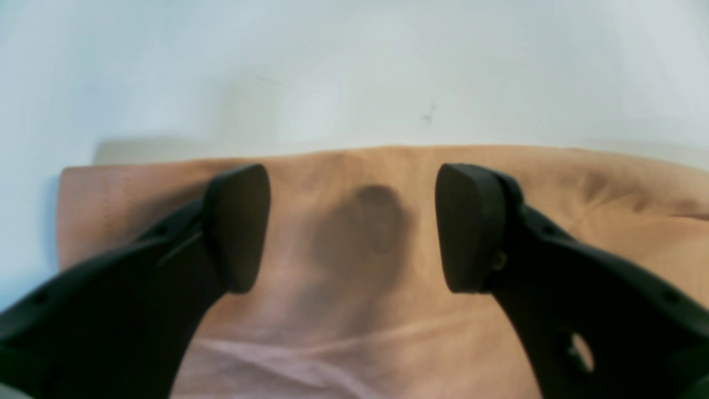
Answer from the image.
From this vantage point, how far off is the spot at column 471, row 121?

About 15.7 centimetres

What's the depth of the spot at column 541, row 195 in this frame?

About 15.3 centimetres

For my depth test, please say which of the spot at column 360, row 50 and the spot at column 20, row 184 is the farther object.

The spot at column 360, row 50

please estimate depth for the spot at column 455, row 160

About 14.8 centimetres

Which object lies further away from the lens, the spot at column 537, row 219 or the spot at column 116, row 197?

The spot at column 116, row 197

